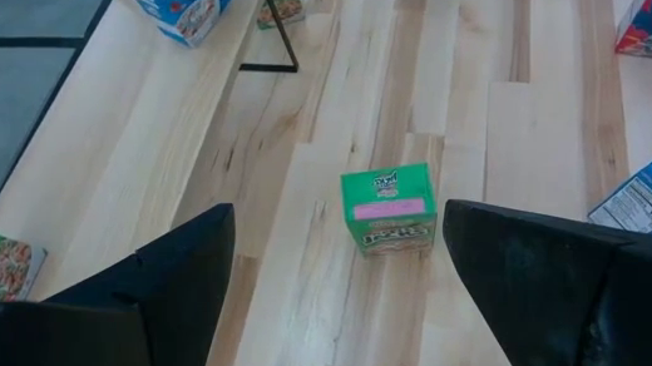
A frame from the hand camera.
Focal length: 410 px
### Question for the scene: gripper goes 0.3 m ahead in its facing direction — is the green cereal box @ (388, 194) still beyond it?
no

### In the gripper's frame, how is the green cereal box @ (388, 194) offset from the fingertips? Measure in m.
right: 0.059 m, down: 0.089 m, forward: 0.196 m

